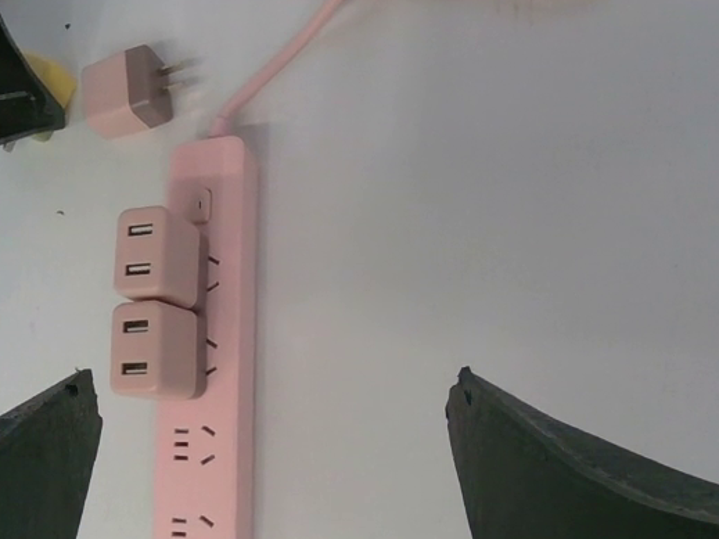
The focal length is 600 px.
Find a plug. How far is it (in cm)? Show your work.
Location: (126, 79)
Edges: (83, 107), (168, 79)
Size in pixels = sqrt((168 - 83)^2 + (107 - 79)^2) = 89 px
Physical size ≈ 5.2 cm
Depth = focal length * physical size / size in pixels = 600 * 5.2 / 89 = 35.1 cm
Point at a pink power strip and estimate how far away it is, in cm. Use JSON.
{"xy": [204, 484], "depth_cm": 28.3}
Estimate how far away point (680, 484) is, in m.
0.083
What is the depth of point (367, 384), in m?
0.296
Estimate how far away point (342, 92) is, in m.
0.328
